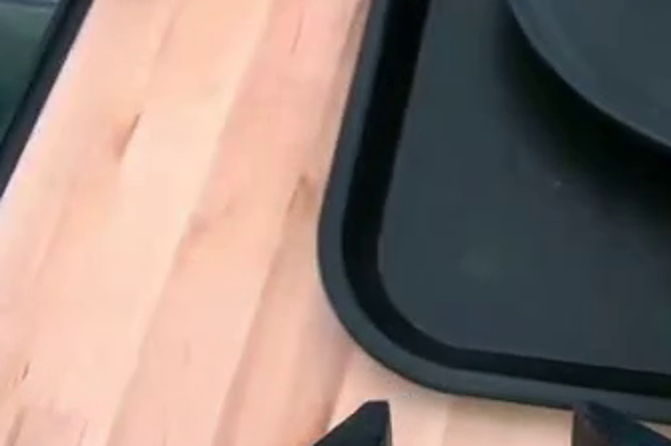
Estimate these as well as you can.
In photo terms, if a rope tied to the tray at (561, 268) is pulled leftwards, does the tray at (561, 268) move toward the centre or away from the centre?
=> Toward the centre.
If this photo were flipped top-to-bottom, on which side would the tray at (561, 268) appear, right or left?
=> Right.
